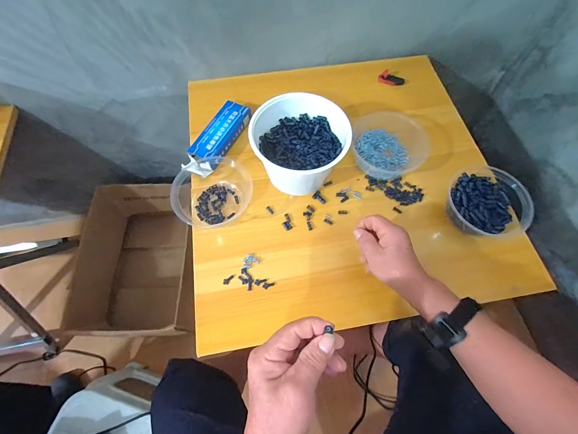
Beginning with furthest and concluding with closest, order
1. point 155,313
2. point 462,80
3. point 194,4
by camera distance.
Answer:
1. point 155,313
2. point 462,80
3. point 194,4

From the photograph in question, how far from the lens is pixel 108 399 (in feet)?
2.026

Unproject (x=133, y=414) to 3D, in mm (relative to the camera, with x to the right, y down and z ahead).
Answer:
(-339, 430, 622)

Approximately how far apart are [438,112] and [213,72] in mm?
512

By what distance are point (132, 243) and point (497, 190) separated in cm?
104.4

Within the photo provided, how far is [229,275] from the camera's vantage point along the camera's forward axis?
484 mm

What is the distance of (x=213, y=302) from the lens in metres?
0.467

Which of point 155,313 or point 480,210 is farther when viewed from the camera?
point 155,313

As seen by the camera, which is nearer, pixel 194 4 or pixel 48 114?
pixel 194 4

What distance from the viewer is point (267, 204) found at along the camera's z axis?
1.765 ft

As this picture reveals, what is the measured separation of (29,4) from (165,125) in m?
0.333

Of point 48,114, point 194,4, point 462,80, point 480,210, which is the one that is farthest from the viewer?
point 462,80

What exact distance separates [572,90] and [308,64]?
0.614m

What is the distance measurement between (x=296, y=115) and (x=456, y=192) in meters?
0.312

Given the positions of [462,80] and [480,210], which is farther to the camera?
[462,80]

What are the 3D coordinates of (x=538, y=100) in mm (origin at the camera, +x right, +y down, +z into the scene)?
(648, -302, 739)

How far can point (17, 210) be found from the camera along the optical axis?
0.995m

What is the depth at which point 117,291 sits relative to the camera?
920 mm

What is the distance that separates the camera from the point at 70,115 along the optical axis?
2.256 feet

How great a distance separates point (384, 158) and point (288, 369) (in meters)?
0.441

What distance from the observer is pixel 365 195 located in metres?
0.540

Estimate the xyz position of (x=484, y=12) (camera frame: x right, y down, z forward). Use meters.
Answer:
(0.485, -0.507, 0.706)

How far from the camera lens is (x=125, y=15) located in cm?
53.2
